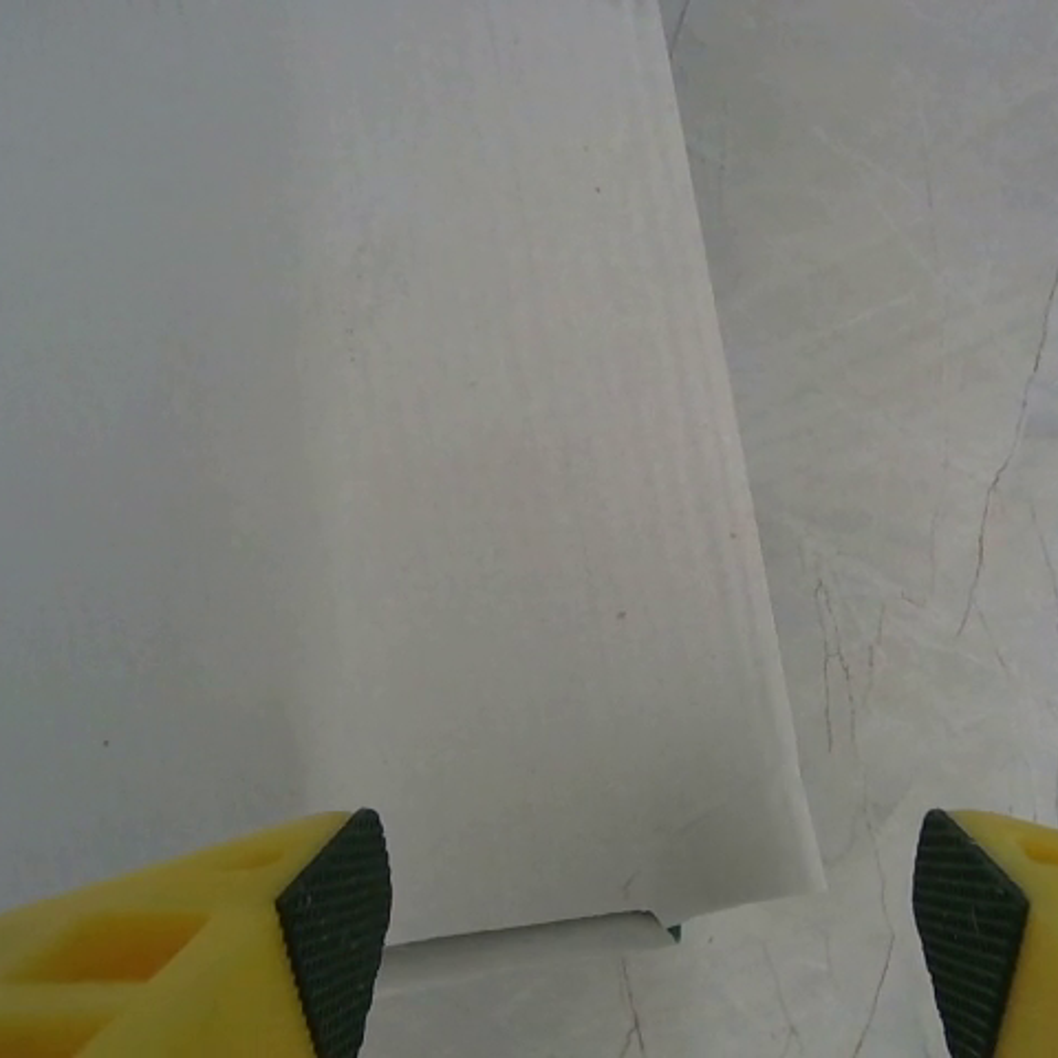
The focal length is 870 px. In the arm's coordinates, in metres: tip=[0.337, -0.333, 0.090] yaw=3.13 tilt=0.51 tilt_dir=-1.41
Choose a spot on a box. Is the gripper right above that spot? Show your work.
Box: at (349, 439)
Where the gripper would land: (673, 773)
Offset right in the image ≈ -0.050 m
Offset up in the image ≈ 0.051 m
Image right, in the arm's axes = (cos(yaw), sin(yaw)) = (cos(3.13), sin(3.13)) = (-1.000, 0.012)
Image up, in the arm's axes = (-sin(yaw), cos(yaw)) = (-0.012, -1.000)
Move = offset right × image right + offset up × image up = -0.050 × (-1.000, 0.012) + 0.051 × (-0.012, -1.000) = (0.049, -0.052) m
Target = tip + move = (0.337, -0.333) + (0.049, -0.052) = (0.386, -0.385) m
Distance to move = √(0.049² + (-0.052)²) = 0.071 m
Lined up (within 0.02 m)? 0.071 ≥ 0.02, so no
